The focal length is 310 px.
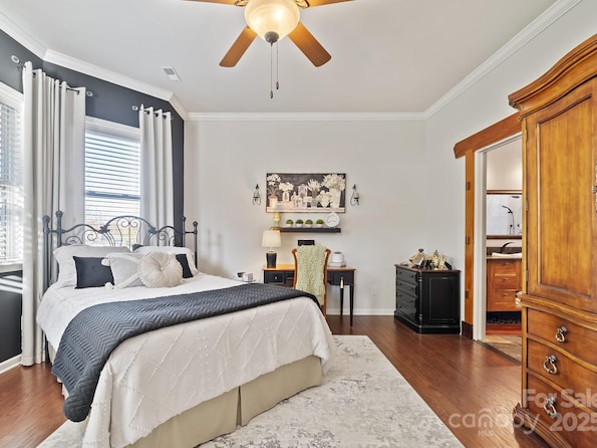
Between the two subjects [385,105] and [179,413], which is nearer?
[179,413]

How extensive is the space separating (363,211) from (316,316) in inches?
106

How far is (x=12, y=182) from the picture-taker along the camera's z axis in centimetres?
295

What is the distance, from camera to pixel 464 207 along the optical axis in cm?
383

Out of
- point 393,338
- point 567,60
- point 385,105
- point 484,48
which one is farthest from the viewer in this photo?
point 385,105

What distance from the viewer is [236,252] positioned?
4806 millimetres

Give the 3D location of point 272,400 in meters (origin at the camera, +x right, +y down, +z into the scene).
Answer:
(-0.18, 1.21, 2.17)

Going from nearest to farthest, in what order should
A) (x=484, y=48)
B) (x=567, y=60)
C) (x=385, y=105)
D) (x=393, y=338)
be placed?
(x=567, y=60)
(x=484, y=48)
(x=393, y=338)
(x=385, y=105)

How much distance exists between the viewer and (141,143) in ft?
12.9

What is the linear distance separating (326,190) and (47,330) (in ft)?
11.8

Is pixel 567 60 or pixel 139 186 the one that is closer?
pixel 567 60

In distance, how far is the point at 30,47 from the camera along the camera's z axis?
303 centimetres

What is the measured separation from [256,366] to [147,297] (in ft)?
3.19

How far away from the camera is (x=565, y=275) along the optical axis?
1.66 meters

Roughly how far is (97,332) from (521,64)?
13.0 ft

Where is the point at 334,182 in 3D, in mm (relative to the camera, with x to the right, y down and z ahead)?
(555, -638, 4810)

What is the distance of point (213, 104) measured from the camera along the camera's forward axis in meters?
4.51

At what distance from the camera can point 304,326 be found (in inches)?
93.4

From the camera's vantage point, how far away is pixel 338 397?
2322 mm

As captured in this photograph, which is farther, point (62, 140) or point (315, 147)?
point (315, 147)

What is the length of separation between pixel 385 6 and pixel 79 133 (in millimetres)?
3204

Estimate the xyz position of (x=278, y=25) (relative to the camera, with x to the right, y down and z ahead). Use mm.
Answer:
(-114, -1134, 1805)

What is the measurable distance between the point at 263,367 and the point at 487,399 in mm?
1699
